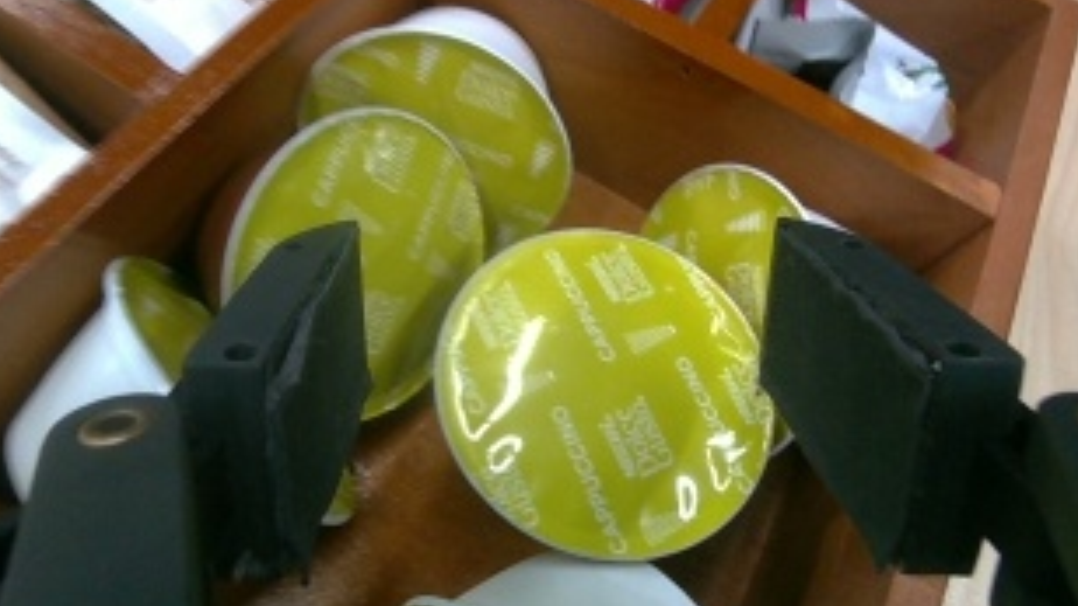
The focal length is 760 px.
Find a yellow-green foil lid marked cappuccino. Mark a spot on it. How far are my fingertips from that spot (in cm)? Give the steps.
Where the fingertips would meet: pixel (558, 278), depth ≈ 11.4 cm
Yellow-green foil lid marked cappuccino: pixel (603, 408), depth ≈ 11.5 cm
Ahead = object depth - fingertip depth = 11.5 - 11.4 = 0.1 cm
Right of the fingertips ≈ 0.7 cm
Down from the fingertips ≈ 2.0 cm
Distance = sqrt(ahead^2 + right^2 + down^2) = sqrt(0.1^2 + 0.7^2 + 2.0^2) = 2.1 cm
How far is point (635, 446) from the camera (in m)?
0.113
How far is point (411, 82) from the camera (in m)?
0.136
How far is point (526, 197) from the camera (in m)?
0.148
